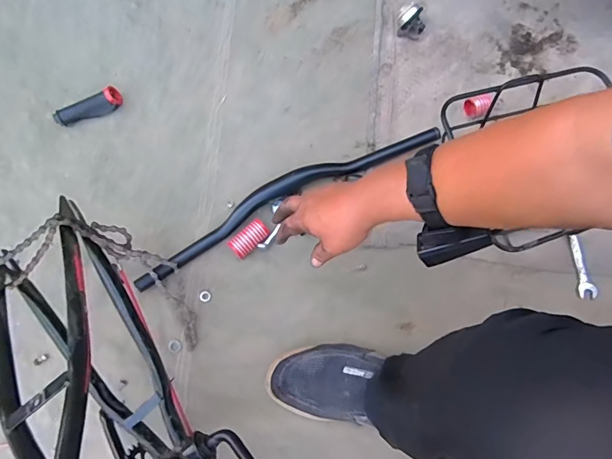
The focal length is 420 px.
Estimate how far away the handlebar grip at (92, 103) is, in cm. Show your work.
Endpoints: (58, 123), (120, 93)
Actual size ≈ 11.7 cm
Apparent size = √((120 - 58)² + (123 - 93)²) = 69 px
Distance from the camera = focal length × actual size / apparent size = 420 × 11.7 / 69 = 71.2 cm
